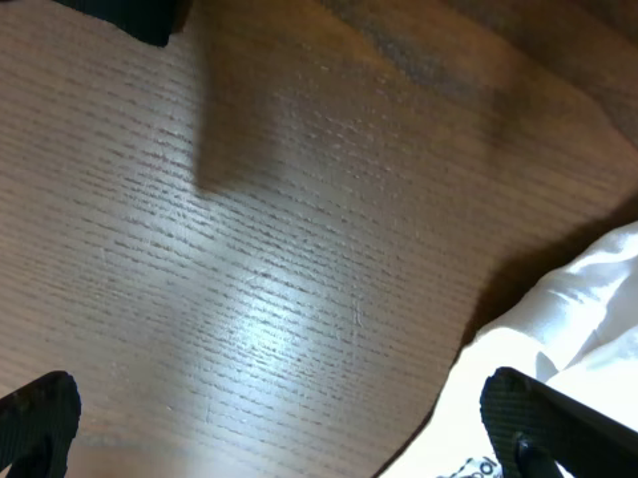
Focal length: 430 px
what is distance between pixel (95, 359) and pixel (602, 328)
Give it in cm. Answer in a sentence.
I get 18.8 cm.
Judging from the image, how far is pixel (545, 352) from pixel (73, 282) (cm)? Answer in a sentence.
They're about 16.9 cm apart.
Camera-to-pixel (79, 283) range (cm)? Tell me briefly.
Maybe 15.2 cm.
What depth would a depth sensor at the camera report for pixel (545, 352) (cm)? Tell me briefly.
Depth: 15.4 cm.
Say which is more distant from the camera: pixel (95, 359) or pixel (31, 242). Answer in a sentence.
Pixel (95, 359), it's more distant.
